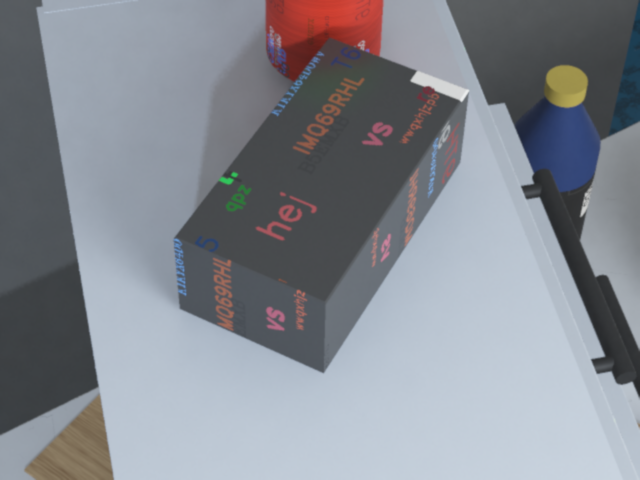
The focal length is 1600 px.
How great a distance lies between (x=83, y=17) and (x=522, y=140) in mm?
437

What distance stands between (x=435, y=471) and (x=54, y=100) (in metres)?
0.29

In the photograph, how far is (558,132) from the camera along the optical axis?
1172 mm

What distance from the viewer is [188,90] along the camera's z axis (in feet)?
2.71

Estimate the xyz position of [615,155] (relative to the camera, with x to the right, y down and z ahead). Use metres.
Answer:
(0.258, -0.074, 1.396)

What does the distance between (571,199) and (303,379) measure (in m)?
0.55

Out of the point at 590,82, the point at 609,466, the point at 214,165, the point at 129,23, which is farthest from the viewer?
the point at 590,82

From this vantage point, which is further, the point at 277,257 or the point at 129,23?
the point at 129,23

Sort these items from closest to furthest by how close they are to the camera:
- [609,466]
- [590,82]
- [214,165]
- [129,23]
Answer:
[609,466]
[214,165]
[129,23]
[590,82]

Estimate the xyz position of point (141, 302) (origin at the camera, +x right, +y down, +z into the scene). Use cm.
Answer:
(-8.2, 2.9, 73.7)

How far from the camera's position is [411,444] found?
0.69 m

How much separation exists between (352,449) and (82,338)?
0.99m

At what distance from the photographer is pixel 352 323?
2.376ft

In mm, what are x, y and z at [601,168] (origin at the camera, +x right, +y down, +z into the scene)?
(244, -62, 1386)

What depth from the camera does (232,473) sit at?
0.68 metres

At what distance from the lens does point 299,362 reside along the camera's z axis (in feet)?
2.35

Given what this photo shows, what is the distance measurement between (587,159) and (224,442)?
572 millimetres

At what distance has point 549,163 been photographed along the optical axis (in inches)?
46.57

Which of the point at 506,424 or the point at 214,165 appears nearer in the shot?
the point at 506,424

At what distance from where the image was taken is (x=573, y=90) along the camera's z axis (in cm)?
115.1

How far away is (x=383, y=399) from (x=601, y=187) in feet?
2.33

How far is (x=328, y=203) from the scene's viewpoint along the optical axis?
708 millimetres
